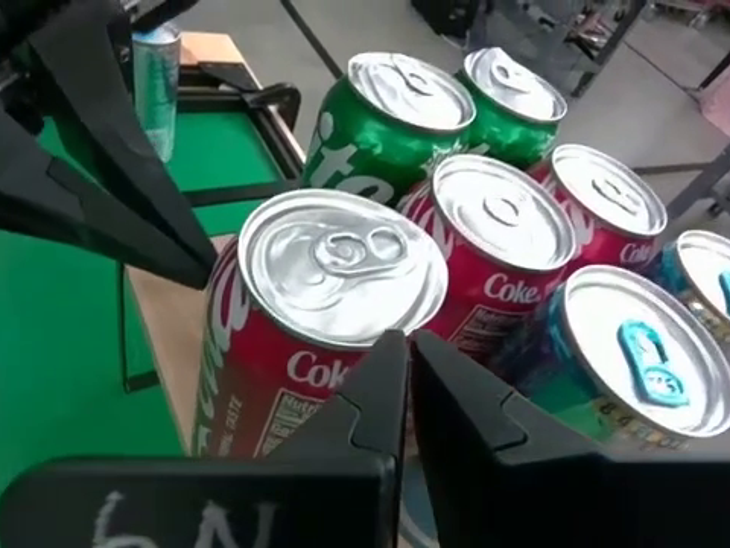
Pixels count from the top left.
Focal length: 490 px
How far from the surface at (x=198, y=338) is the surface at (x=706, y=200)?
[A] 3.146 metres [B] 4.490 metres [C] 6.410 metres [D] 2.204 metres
A
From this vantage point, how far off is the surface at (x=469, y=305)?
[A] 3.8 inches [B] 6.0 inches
B
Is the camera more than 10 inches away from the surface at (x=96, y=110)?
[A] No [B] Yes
A
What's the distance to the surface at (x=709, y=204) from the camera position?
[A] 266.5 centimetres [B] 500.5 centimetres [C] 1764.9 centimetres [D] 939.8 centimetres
A
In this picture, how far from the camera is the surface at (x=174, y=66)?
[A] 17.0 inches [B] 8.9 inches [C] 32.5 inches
A
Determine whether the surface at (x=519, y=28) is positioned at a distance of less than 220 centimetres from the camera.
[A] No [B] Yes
A
